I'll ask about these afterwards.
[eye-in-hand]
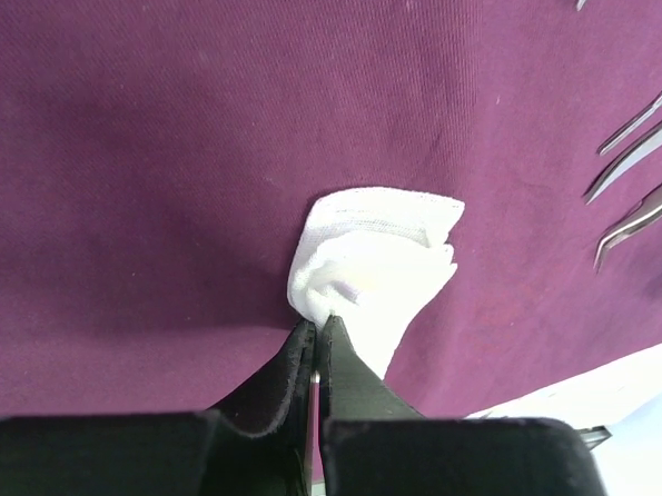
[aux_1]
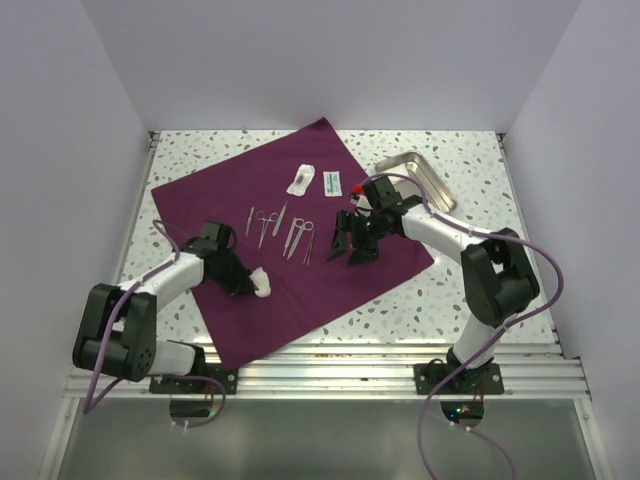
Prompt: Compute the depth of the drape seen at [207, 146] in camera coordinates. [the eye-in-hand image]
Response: 96 mm

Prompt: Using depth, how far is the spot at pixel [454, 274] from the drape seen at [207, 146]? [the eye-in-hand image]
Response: 112 mm

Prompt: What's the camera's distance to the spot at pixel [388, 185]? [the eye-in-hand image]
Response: 124 mm

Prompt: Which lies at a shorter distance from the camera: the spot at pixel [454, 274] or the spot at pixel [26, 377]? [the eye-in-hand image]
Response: The spot at pixel [26, 377]

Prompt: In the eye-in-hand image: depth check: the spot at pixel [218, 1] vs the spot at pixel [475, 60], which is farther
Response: The spot at pixel [475, 60]

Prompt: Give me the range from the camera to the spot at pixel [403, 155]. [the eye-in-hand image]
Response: 119 mm

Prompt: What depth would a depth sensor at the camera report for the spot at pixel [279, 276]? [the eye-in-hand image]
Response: 133 mm

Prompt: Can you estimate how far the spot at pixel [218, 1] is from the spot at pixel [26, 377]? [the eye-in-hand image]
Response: 110 mm

